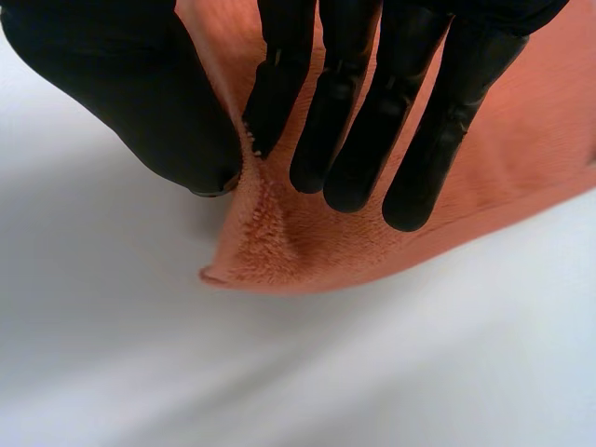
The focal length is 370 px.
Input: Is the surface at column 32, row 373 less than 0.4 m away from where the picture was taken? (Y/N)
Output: Y
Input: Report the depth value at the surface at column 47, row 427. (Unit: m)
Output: approximately 0.152 m
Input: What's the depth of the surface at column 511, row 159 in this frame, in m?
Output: approximately 0.232 m
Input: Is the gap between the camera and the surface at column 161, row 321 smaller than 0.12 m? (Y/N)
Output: N
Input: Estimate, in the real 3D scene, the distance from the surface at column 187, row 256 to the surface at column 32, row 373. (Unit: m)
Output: approximately 0.079 m
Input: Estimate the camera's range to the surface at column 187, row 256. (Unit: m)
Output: approximately 0.168 m
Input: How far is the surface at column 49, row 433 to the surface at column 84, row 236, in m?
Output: approximately 0.083 m
